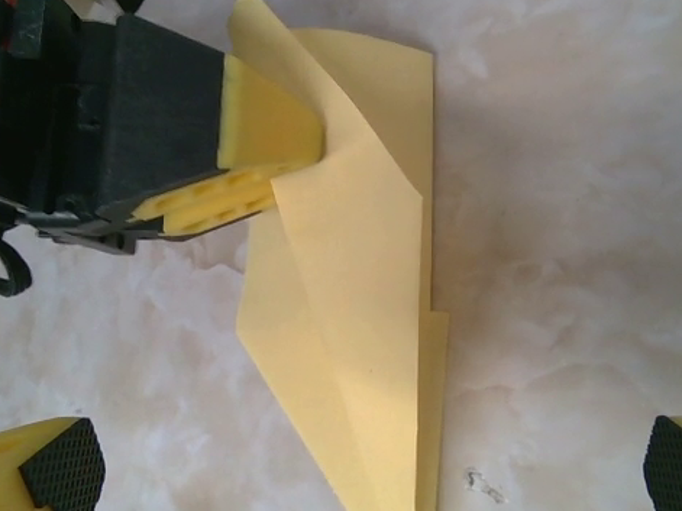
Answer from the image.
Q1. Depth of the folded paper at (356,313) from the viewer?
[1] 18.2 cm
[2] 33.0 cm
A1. 1

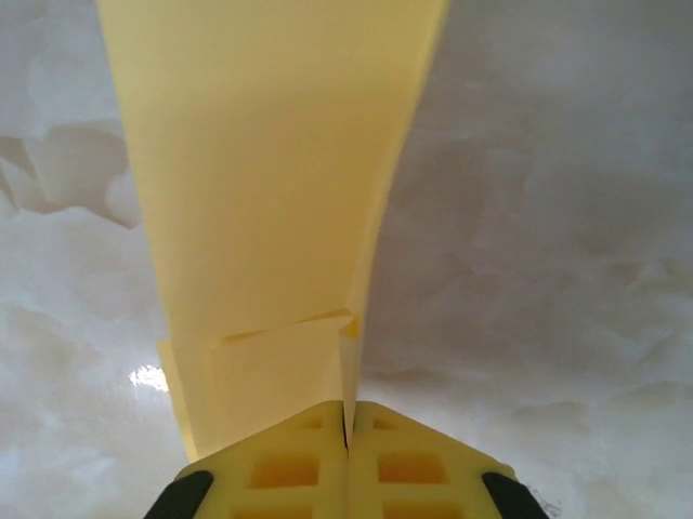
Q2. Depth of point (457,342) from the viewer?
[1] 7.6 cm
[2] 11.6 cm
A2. 2

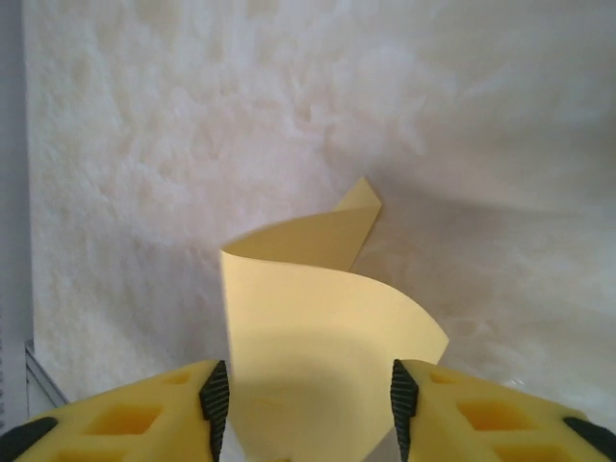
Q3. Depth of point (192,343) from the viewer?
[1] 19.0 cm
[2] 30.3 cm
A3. 2

